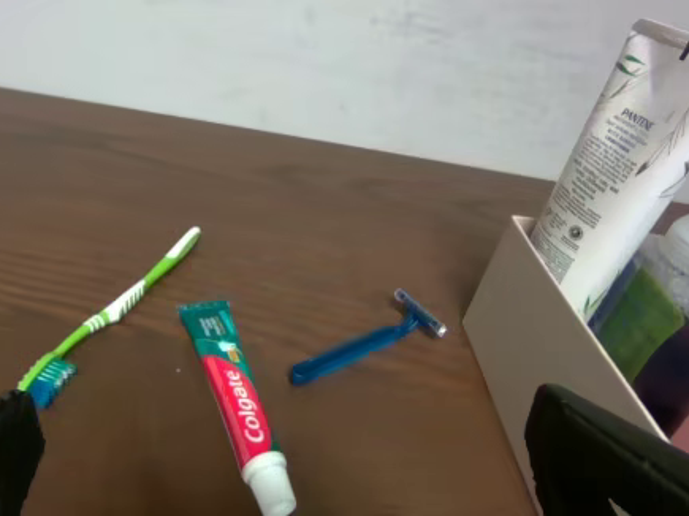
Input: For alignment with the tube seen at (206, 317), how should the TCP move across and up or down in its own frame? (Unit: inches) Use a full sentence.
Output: To center the tube seen at (206, 317) on the tool axis, the gripper moves 1.6 inches left and 4.7 inches down.
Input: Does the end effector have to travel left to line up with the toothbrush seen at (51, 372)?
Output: Yes.
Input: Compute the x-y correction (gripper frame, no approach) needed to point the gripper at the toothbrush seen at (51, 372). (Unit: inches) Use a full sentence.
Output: In the gripper frame, pointing the fingers straight at the toothbrush seen at (51, 372) calls for a shift of 4.7 inches left and 4.7 inches down.
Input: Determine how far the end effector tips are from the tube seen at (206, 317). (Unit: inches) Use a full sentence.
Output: Distance from the claw tips to the tube seen at (206, 317) is estimated at 9.2 inches.
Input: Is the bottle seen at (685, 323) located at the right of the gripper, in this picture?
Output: Yes.
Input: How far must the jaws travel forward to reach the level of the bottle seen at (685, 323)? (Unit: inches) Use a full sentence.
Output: Along the gripper's pointing direction, the bottle seen at (685, 323) lies ahead of the fingertips by 5.4 inches.
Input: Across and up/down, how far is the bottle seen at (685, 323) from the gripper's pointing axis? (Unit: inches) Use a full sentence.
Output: To center the bottle seen at (685, 323) on the tool axis, the gripper moves 8.1 inches right and 3.1 inches down.
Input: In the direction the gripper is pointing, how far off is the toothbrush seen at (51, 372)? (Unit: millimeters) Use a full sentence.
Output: Only counting the approach direction, the toothbrush seen at (51, 372) is forward of the fingertip plane by 144 millimeters.
